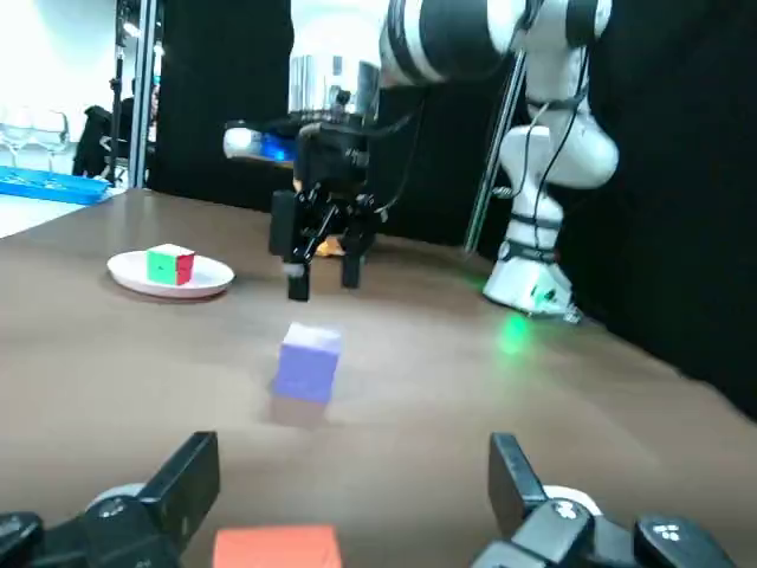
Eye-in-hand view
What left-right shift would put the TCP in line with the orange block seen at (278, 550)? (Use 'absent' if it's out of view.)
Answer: 4.5 centimetres to the left.
